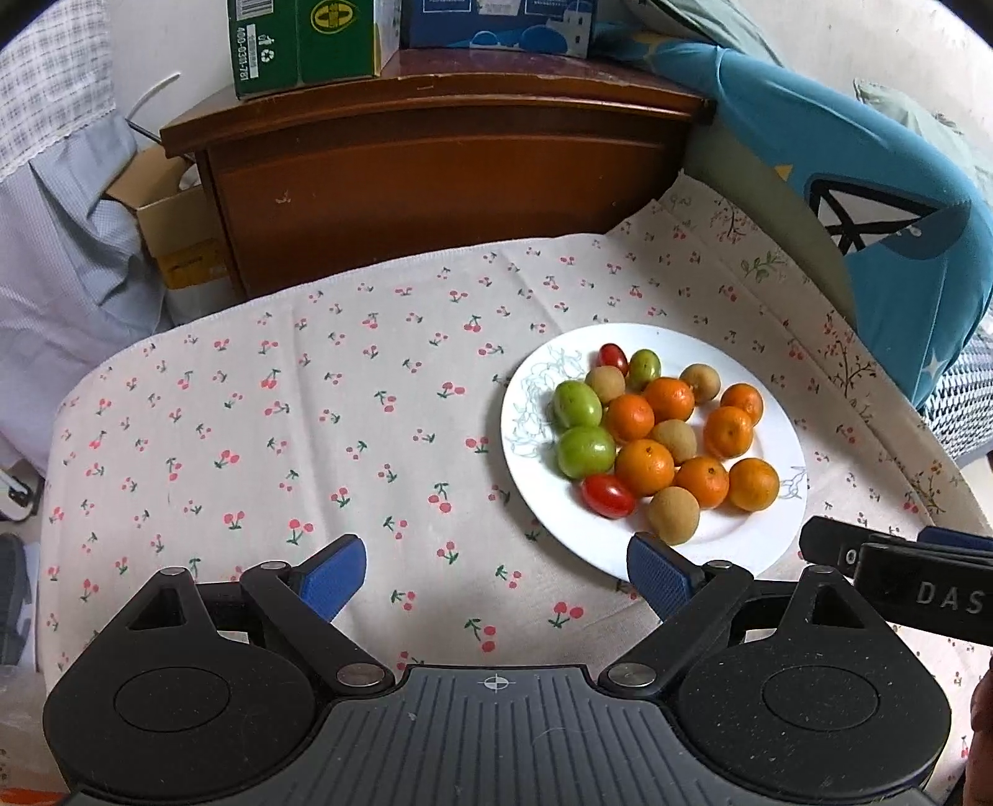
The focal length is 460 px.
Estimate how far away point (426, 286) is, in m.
0.36
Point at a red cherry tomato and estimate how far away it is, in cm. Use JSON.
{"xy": [605, 493], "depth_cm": 23.5}
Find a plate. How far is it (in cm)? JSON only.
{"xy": [753, 541], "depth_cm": 23.0}
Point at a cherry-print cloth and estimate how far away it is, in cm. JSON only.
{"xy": [298, 418], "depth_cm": 27.9}
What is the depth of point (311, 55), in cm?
23.8
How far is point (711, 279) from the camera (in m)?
0.36
